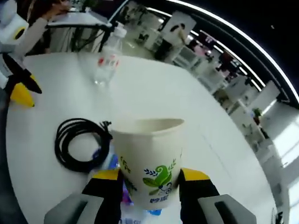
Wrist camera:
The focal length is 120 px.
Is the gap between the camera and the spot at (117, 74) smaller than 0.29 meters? no
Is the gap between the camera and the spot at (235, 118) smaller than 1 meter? no
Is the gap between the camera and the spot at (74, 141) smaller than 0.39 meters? yes
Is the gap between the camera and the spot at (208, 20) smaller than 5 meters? yes
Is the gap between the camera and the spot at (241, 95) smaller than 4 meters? yes
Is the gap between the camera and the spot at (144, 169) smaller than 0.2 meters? yes
